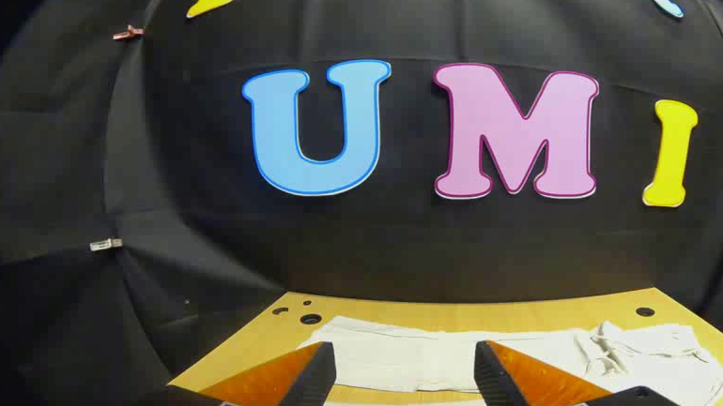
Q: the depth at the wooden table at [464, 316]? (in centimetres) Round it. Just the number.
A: 63
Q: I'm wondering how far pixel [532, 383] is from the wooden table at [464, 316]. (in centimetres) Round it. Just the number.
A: 61
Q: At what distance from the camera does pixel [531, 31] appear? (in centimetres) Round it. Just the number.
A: 43
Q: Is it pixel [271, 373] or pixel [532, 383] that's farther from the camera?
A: pixel [271, 373]
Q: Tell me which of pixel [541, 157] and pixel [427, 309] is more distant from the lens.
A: pixel [427, 309]
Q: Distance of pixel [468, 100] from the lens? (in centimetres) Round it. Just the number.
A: 51
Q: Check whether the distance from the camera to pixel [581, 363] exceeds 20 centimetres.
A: Yes.
